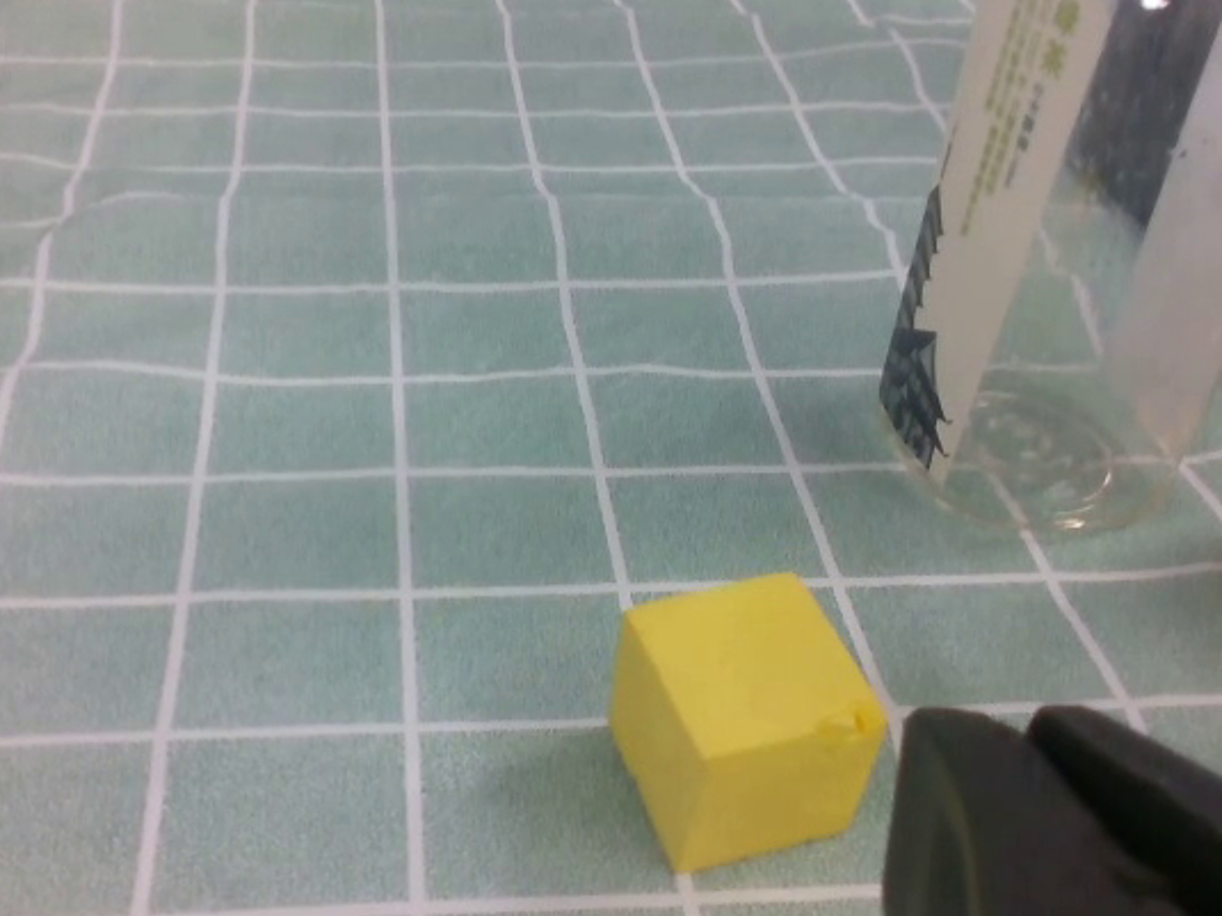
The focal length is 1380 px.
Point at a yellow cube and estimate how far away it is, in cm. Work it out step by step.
Pixel: (748, 718)
Edges: (713, 591), (781, 847)
Size in pixels = √((781 - 713)² + (847 - 591)²) = 265 px
Actual size ≈ 4.7 cm
Distance from the camera = focal length · actual size / size in pixels = 1380 · 4.7 / 265 = 24.5 cm
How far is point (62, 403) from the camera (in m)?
0.343
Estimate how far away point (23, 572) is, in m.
0.299
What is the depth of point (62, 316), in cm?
37.0
